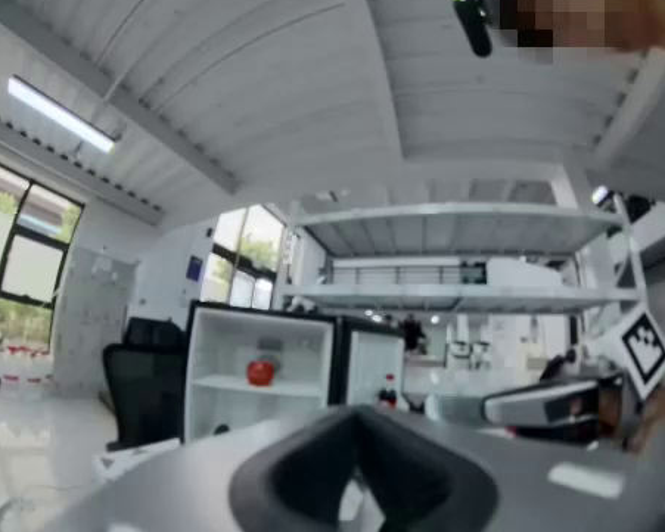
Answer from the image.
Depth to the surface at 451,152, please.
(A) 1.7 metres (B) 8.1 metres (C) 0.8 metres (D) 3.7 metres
A
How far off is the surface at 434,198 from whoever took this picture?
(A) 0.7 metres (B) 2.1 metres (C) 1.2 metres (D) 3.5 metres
D
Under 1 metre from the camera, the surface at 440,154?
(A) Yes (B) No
B
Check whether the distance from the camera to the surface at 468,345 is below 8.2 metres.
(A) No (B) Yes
B
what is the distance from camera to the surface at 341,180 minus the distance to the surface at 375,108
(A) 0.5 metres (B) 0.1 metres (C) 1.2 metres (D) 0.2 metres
A
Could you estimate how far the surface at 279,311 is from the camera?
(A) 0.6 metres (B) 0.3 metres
A
